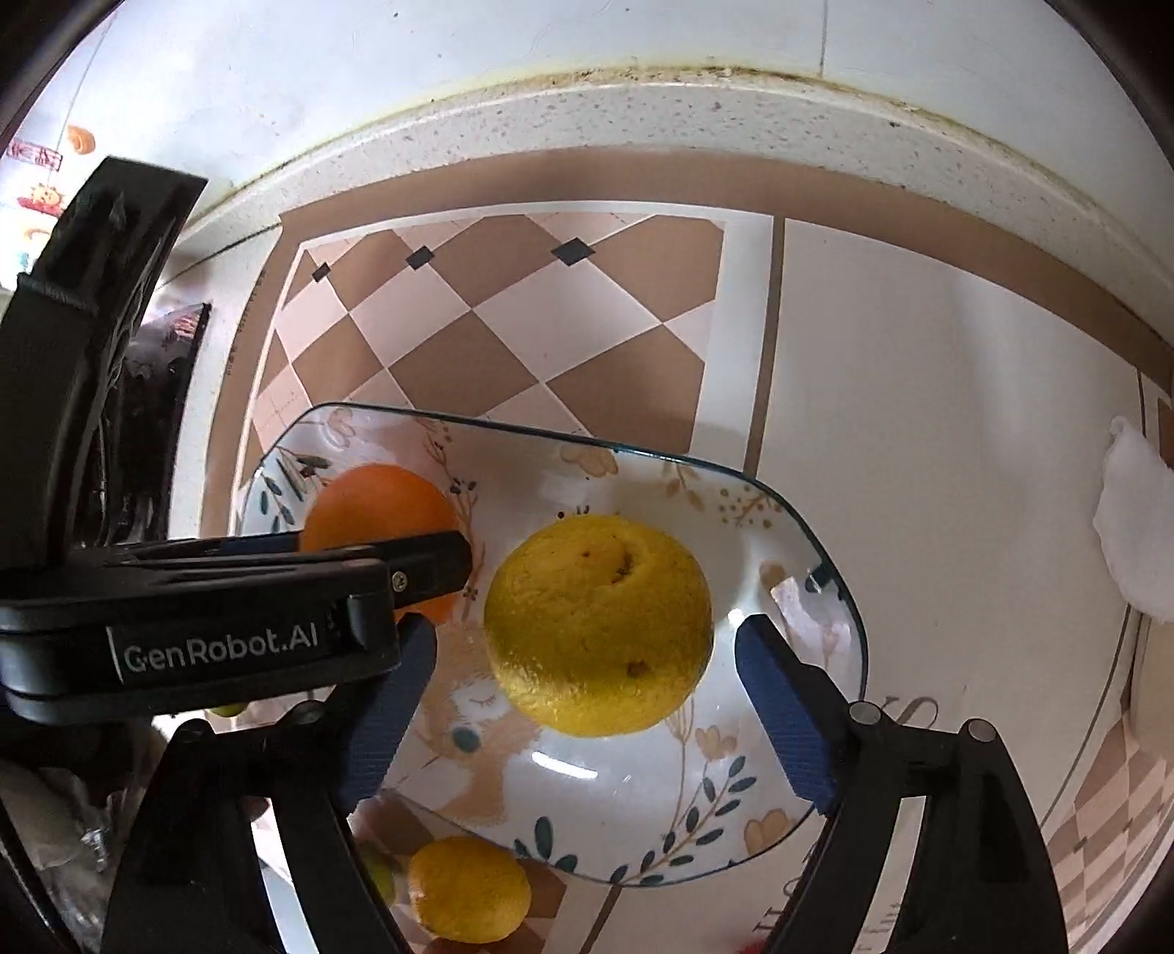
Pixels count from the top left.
- gripper opening for the yellow lemon: 5.5 centimetres
- the orange-the yellow lemon closer to camera: the yellow lemon
